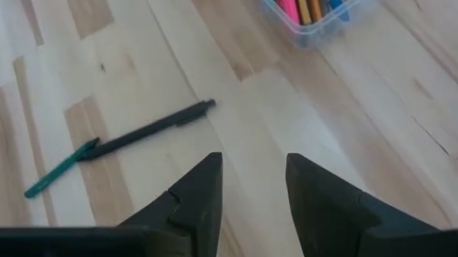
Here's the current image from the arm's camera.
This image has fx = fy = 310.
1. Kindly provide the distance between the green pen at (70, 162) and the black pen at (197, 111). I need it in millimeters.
136 millimetres
